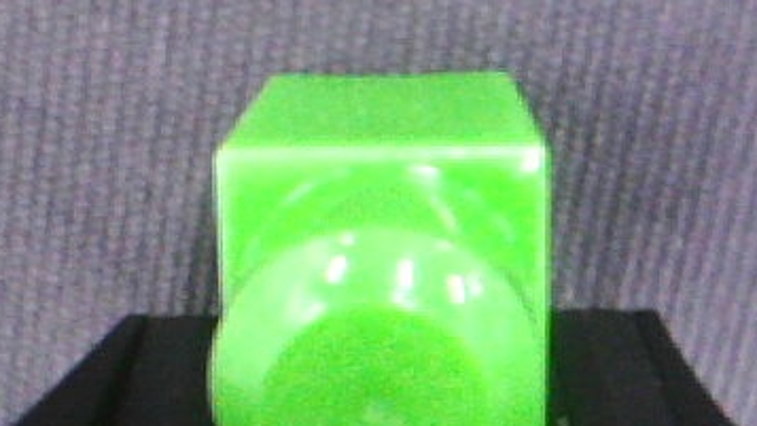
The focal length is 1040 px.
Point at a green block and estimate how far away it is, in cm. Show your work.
Position in the image: (380, 371)
Opposite edges: (215, 353), (546, 358)
Size in the image = sqrt((546 - 215)**2 + (358 - 353)**2) = 331 px
Physical size ~ 2.8 cm
Distance = focal length * physical size / size in the image = 1040 * 2.8 / 331 = 8.8 cm
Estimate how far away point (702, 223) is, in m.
0.146
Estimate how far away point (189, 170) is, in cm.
14.6
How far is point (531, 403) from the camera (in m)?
0.088
